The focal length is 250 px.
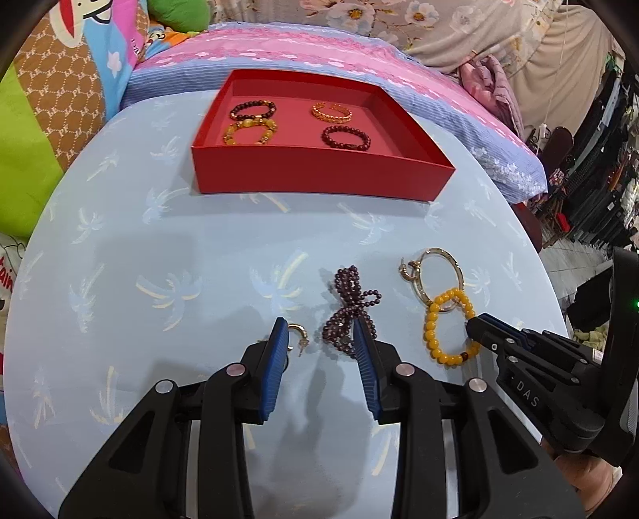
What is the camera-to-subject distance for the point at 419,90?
46.4 cm

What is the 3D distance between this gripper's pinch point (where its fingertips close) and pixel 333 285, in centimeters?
4.6

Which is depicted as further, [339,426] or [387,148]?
[387,148]

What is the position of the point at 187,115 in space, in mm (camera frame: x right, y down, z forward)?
(-181, -198, 261)

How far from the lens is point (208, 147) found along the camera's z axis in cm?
15.2

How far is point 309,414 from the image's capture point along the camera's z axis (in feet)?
0.407

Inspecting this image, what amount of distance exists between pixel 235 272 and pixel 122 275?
91mm

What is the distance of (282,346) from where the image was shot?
0.345ft

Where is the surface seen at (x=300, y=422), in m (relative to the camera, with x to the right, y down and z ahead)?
(-0.011, 0.095, 0.120)

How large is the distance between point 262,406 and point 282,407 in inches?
2.73

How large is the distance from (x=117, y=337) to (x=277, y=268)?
0.127 metres

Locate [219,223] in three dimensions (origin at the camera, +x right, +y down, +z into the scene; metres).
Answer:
(-0.078, -0.028, 0.180)

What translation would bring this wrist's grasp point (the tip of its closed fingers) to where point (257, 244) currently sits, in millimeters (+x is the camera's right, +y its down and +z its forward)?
(-45, -46, 47)

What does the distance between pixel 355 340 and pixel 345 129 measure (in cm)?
27.7

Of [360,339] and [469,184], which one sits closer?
[360,339]

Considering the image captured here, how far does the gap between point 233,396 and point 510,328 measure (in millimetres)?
194

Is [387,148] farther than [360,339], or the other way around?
[387,148]

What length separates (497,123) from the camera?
0.644 metres

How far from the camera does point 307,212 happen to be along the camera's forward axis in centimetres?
20.3

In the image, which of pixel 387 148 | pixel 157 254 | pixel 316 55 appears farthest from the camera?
pixel 316 55

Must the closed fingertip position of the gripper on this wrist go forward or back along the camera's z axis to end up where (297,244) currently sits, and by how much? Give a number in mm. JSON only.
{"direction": "forward", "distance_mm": 53}

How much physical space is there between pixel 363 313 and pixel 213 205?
14.5 centimetres

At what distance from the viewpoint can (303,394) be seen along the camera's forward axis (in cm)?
13.0

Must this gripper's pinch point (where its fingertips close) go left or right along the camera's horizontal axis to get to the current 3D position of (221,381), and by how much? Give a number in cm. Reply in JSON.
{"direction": "left", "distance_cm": 3.3}

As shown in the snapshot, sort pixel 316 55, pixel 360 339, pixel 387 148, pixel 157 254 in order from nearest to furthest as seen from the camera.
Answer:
pixel 360 339 → pixel 157 254 → pixel 387 148 → pixel 316 55

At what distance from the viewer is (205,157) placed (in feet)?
0.521

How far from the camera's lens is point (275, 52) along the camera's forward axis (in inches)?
16.06
